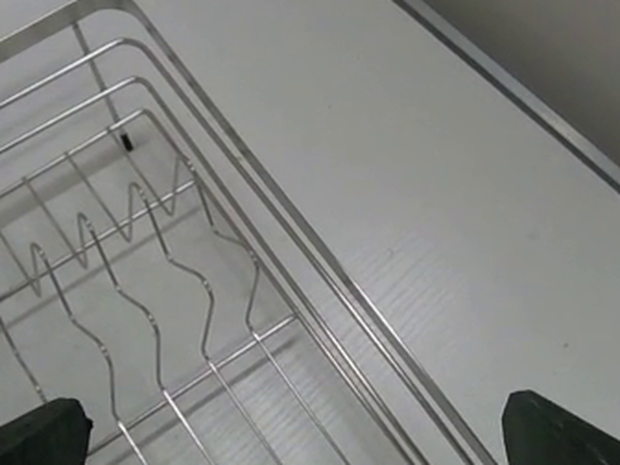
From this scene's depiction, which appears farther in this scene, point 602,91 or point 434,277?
point 602,91

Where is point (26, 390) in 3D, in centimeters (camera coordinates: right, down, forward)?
(-16.6, 9.2, 42.0)

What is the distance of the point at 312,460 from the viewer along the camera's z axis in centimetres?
40.4

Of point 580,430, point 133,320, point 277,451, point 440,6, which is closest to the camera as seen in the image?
point 580,430

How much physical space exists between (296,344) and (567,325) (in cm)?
16.6

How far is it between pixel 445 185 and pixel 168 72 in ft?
0.66

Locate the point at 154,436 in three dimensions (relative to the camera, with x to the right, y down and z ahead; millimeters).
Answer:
(-90, 117, 409)

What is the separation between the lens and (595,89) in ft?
1.71

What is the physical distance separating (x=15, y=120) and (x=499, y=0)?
1.143ft

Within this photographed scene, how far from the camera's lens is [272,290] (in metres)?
0.45

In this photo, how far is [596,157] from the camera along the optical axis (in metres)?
0.50

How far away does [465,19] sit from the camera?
0.57m

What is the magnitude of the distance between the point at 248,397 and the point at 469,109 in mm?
246

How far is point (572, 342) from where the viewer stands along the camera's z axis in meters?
0.44

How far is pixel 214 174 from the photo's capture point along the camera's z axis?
478 mm

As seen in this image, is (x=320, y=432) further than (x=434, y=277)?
No

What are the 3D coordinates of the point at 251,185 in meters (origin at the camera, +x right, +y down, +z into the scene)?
(-0.037, -0.029, 0.473)

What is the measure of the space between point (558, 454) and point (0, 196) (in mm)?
434

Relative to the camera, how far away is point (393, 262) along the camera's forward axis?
1.500ft

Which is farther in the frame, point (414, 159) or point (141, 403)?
point (414, 159)

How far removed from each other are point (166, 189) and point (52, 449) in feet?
1.18

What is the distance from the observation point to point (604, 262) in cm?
45.9

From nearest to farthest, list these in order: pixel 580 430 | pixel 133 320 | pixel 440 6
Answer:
1. pixel 580 430
2. pixel 133 320
3. pixel 440 6
